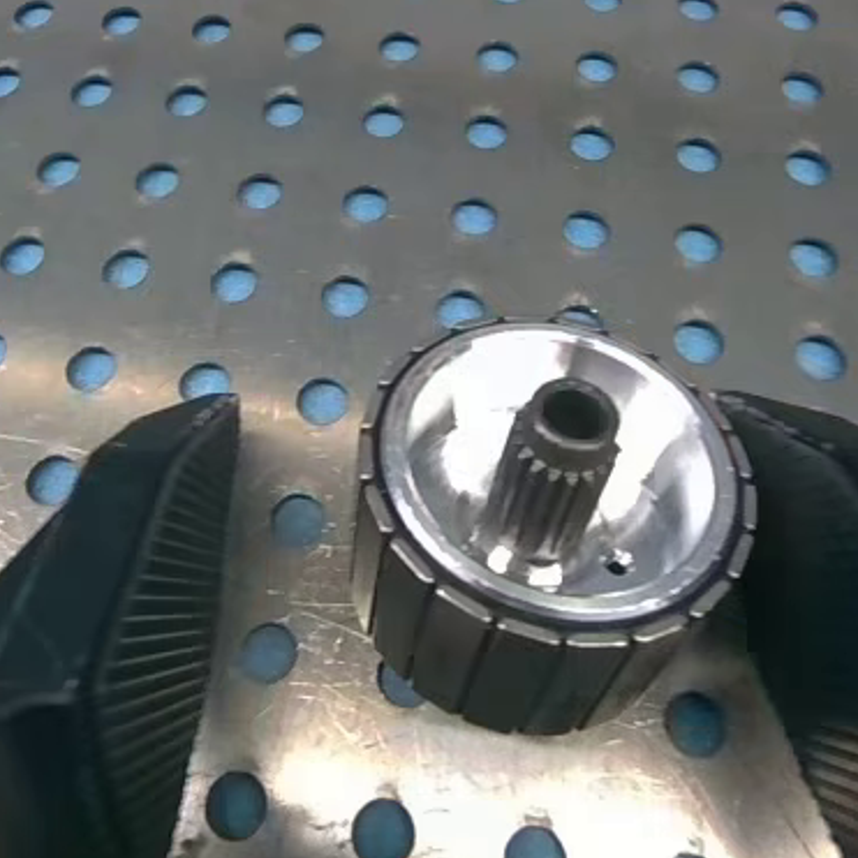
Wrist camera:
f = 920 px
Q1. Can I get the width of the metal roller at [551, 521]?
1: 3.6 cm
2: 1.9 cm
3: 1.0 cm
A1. 1

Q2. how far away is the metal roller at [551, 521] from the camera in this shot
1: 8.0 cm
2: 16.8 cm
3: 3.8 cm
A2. 1

